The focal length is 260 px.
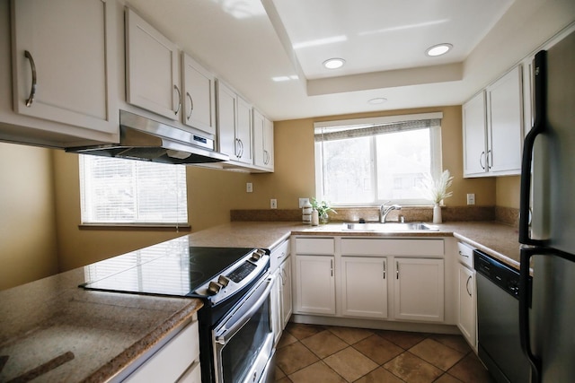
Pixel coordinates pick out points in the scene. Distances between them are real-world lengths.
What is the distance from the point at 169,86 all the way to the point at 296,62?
96cm

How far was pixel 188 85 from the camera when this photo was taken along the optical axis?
1.51 metres

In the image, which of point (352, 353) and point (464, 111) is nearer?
point (352, 353)

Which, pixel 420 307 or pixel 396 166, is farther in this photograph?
pixel 396 166

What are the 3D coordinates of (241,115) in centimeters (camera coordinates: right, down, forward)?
(-39, -65, 220)

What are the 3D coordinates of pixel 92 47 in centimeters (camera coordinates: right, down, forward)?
(-72, -54, 96)

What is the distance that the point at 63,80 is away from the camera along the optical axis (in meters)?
0.85

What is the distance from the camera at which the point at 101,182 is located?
3459 mm

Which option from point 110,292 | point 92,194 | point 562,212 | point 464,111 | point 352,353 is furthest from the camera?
point 92,194

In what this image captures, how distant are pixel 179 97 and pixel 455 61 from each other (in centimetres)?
212

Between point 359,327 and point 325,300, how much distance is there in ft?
1.30

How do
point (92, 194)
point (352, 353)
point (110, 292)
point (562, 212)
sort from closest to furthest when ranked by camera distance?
point (562, 212) < point (110, 292) < point (352, 353) < point (92, 194)

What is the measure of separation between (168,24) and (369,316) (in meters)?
2.51

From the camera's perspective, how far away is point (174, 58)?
4.59ft

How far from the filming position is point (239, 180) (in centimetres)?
309

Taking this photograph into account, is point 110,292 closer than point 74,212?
Yes

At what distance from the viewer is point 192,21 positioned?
49.6 inches

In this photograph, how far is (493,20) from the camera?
5.19 ft

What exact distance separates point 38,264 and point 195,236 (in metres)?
2.76

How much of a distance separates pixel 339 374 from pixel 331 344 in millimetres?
335

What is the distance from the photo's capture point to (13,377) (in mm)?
528

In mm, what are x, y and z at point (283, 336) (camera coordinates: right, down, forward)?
(-35, 1250, 2225)

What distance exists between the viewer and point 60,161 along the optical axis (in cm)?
351
